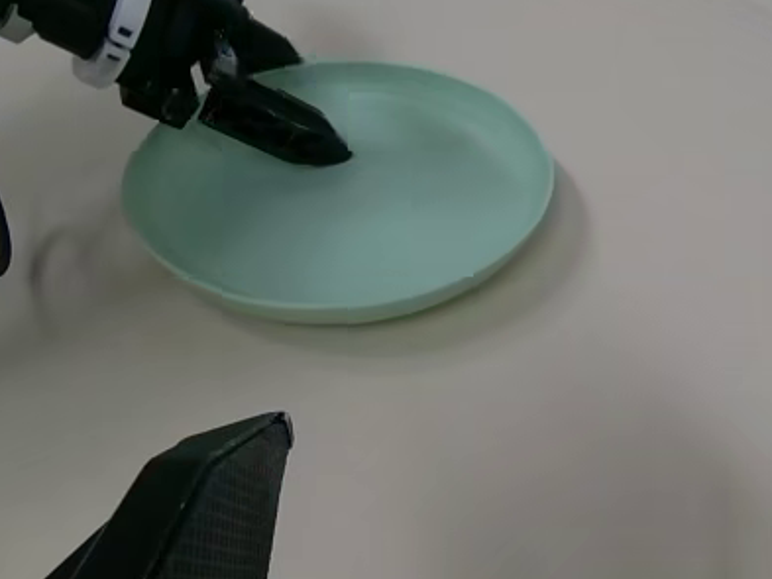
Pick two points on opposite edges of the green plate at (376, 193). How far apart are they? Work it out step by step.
Real span: about 18.9 cm
Endpoints: (122, 193), (551, 193)
Span in the image = 551 - 122 = 429 px
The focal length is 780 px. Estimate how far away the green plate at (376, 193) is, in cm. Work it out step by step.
Distance from the camera = focal length * real span / span in the image = 780 * 18.9 / 429 = 34.4 cm
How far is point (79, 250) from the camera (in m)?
0.34
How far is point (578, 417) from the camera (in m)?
0.28
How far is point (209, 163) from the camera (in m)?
0.38
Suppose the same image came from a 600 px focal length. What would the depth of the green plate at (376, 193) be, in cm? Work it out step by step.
Distance from the camera = focal length * real span / span in the image = 600 * 18.9 / 429 = 26.4 cm
